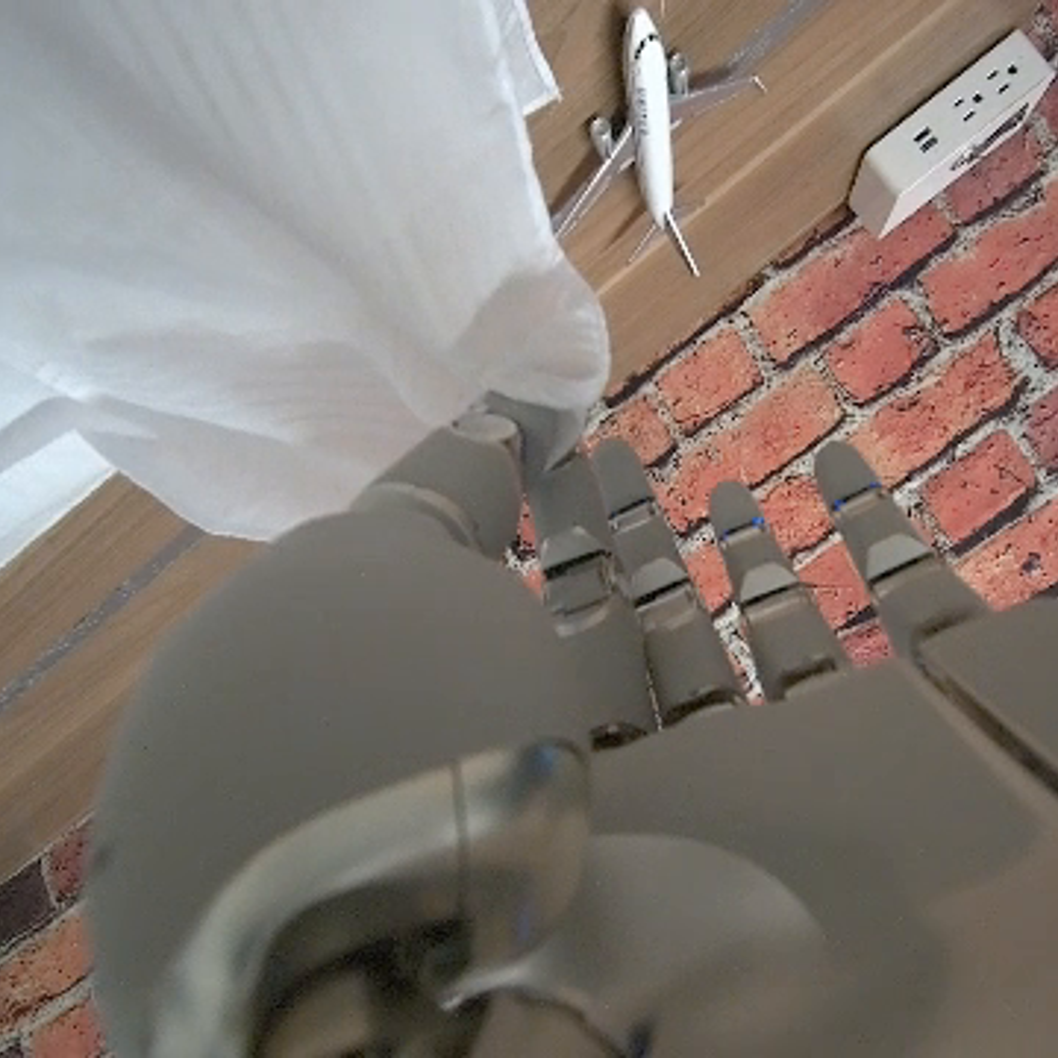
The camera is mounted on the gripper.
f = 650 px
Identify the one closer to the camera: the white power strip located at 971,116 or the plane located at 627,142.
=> the plane
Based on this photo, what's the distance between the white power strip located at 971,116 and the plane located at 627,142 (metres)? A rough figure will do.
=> 0.36 m
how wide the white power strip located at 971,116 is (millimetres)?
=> 58 mm
